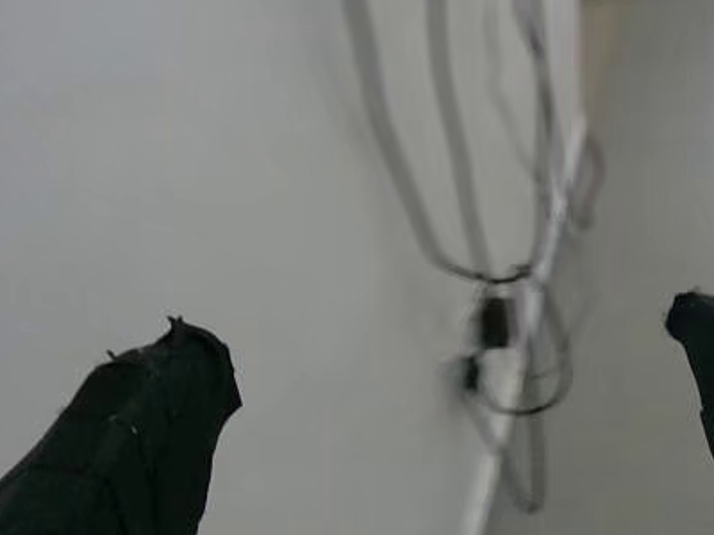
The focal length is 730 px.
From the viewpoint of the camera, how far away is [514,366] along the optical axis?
3.277 ft

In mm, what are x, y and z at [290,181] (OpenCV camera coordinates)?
(-36, -47, 403)

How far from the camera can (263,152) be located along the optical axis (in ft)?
1.236

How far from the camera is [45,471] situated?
0.228 ft

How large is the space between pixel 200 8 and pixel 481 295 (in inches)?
21.03

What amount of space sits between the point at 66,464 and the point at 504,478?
906mm

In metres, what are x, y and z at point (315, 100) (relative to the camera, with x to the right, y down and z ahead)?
(-0.024, -0.096, 0.422)

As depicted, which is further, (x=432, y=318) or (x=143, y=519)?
(x=432, y=318)

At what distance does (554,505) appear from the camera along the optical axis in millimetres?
872

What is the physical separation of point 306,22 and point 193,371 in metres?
0.346

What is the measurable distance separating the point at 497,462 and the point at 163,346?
88.5 cm

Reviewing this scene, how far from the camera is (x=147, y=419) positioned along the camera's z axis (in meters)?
0.078

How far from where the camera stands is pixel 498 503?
89.2 centimetres

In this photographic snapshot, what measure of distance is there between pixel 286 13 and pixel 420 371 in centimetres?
35.0

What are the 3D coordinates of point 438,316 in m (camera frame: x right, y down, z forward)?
(0.075, 0.045, 0.672)

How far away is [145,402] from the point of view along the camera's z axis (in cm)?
8.0

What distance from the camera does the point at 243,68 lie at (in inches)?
13.92

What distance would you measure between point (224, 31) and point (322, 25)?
100 millimetres

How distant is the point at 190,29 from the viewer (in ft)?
1.027
